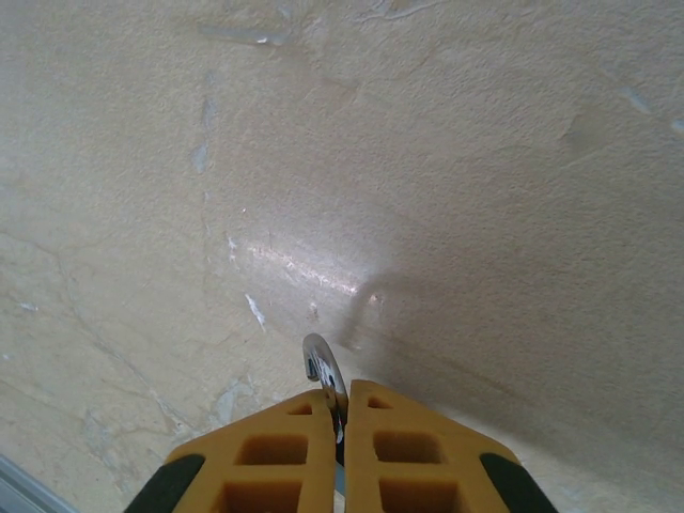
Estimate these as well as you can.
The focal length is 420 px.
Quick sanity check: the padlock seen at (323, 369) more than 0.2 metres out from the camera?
No.
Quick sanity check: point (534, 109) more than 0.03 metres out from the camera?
Yes.
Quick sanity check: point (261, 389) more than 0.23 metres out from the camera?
No.
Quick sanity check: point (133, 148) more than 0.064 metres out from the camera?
Yes.
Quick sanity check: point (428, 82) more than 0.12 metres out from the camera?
No.
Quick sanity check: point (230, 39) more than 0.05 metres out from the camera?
Yes.
